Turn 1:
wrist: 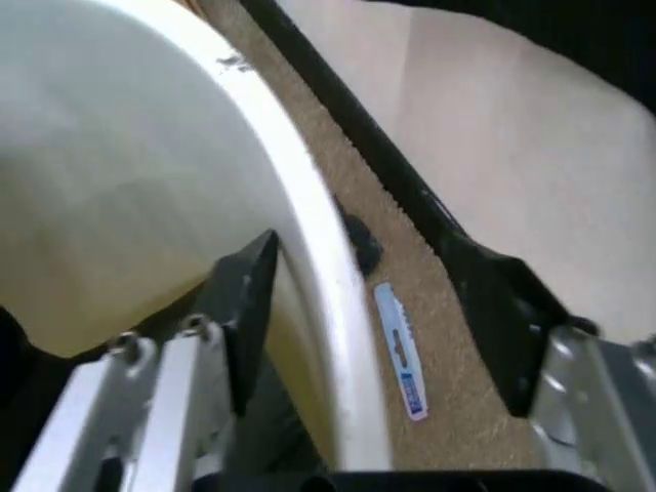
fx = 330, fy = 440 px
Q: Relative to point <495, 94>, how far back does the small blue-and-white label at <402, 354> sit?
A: 121 mm
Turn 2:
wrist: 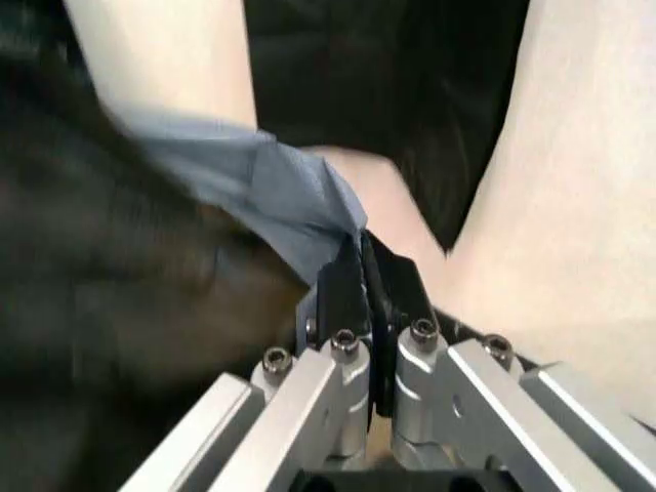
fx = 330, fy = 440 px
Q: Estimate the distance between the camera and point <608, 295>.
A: 365 mm
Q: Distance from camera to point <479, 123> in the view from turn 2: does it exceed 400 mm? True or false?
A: false
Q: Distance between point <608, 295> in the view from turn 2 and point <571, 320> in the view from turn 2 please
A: 47 mm
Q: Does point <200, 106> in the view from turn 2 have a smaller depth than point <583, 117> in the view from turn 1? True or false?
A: false
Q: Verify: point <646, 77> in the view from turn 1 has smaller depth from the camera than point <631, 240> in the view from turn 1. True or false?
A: true
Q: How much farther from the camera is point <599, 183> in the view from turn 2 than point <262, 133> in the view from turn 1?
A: 217 mm
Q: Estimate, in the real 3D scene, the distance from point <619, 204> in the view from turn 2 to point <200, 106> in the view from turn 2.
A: 542 mm
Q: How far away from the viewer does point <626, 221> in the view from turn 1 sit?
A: 190 mm
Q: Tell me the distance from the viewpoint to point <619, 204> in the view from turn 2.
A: 316 mm
